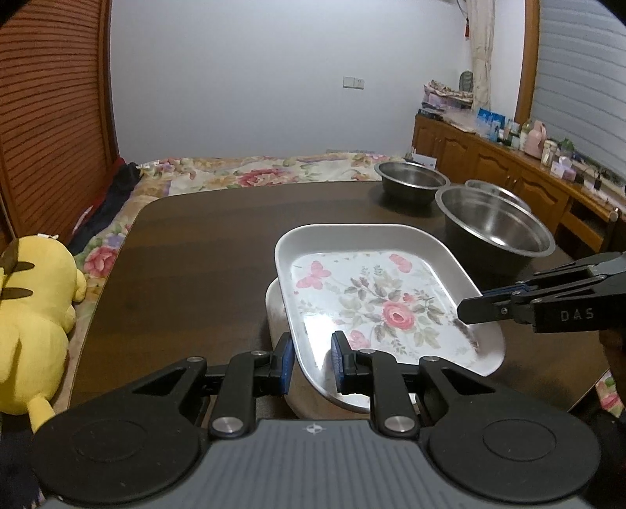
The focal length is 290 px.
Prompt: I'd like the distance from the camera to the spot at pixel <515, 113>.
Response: About 1468mm.

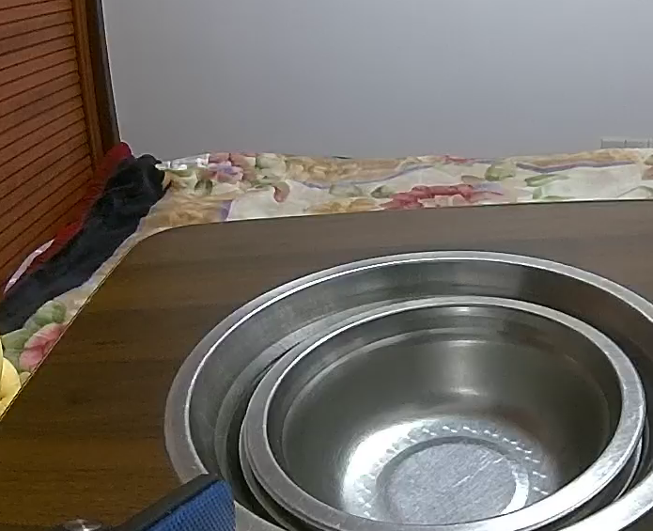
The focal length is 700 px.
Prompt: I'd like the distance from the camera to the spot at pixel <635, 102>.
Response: About 2128mm.

